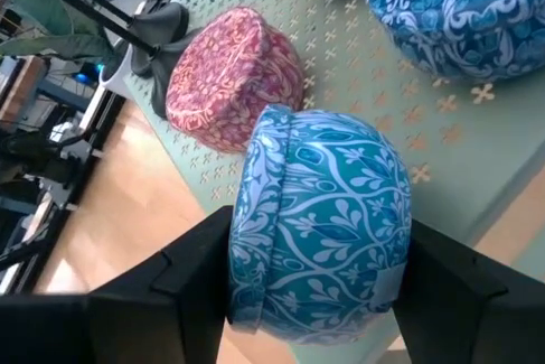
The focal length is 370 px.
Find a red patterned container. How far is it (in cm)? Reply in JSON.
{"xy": [234, 91], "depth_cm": 13.7}
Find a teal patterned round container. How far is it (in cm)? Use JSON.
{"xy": [319, 227], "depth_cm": 7.5}
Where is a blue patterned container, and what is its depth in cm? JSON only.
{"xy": [487, 9], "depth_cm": 8.1}
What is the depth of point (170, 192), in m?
0.470
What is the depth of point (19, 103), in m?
1.632
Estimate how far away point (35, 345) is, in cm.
3.5
